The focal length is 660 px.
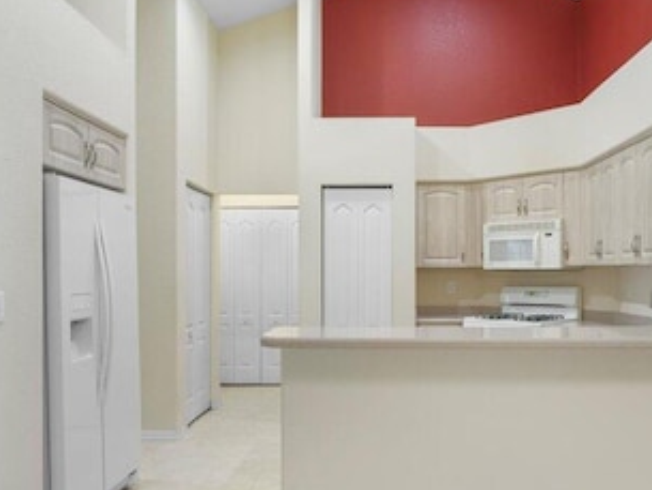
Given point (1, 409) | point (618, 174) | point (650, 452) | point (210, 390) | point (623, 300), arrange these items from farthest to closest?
point (210, 390) → point (623, 300) → point (618, 174) → point (1, 409) → point (650, 452)

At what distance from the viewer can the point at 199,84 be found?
19.9ft

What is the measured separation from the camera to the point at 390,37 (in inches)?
258

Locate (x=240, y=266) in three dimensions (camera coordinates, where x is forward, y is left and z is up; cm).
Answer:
(742, 93, -24)

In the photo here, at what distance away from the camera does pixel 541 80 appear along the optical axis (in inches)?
249

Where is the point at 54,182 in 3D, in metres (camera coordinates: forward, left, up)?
(3.22, 1.26, 0.29)

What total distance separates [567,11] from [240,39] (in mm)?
3253

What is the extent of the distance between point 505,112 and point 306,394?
4.87 m

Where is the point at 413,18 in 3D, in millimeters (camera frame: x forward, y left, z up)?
(6553, -894, 2253)

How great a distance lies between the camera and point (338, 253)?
18.7ft

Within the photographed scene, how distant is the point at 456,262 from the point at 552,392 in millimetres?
3709

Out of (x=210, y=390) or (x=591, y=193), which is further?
(x=210, y=390)

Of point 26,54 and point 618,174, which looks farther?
point 618,174

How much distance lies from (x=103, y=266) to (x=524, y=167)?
11.3 feet

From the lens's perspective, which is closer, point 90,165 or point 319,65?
point 90,165

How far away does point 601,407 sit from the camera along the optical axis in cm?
212

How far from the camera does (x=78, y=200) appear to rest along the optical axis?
3.38m

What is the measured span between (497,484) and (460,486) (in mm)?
123

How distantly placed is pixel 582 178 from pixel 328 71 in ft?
9.24

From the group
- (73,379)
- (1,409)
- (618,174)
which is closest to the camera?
(1,409)

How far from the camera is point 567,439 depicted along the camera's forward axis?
2130 mm

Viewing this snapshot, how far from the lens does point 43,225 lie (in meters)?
3.21

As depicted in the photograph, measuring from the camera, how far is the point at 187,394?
18.4 feet
